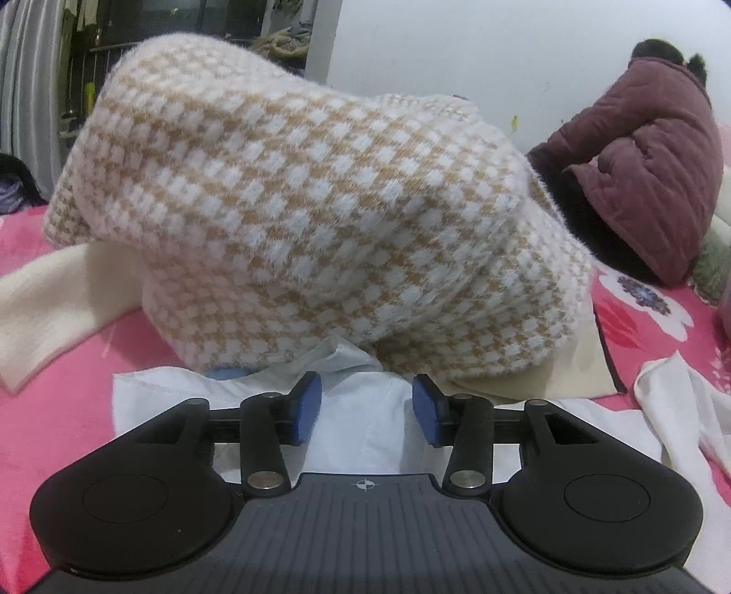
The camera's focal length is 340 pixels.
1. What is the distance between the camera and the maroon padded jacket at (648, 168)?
46.8 centimeters
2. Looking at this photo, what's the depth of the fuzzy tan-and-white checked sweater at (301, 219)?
12.3 centimeters
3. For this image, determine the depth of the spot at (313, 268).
12.8 centimeters
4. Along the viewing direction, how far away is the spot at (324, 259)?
12.8 centimeters
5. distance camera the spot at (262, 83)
13.3 centimeters
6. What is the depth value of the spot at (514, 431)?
8.7 centimeters
